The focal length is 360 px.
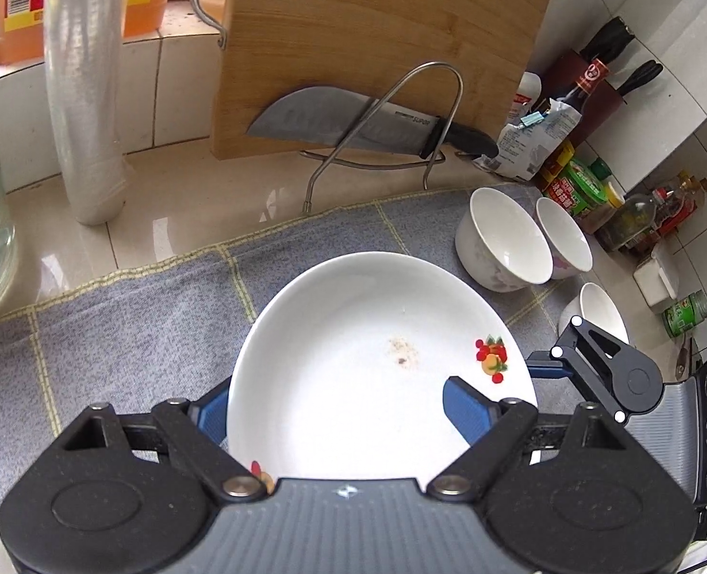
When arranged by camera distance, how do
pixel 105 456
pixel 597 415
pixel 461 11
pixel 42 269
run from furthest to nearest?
pixel 461 11, pixel 42 269, pixel 597 415, pixel 105 456

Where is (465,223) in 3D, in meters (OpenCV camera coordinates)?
(0.102, -0.058, 0.313)

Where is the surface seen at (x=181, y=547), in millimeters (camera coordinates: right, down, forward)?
(-27, 41, 40)

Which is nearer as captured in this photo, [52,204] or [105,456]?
[105,456]

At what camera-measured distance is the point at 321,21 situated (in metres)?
0.180

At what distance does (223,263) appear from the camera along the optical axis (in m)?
0.230

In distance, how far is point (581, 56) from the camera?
15.84 inches

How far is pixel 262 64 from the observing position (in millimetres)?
181

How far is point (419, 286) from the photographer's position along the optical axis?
0.188m

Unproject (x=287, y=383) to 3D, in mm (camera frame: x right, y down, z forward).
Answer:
(-28, 41, 146)

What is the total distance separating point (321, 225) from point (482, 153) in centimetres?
21.1

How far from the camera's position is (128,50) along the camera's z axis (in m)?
0.169

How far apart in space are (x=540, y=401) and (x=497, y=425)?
267mm

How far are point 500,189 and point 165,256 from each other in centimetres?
42.1

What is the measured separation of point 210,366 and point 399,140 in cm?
23.7

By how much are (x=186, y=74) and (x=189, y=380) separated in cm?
22.5

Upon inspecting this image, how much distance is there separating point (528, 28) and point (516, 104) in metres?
0.157

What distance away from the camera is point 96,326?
176 millimetres

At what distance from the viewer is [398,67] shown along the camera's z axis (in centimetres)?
23.9

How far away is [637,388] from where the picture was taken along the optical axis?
167mm

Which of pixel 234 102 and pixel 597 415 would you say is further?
pixel 234 102

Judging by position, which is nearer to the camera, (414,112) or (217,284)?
(217,284)

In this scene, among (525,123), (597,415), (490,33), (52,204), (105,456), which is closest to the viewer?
(105,456)
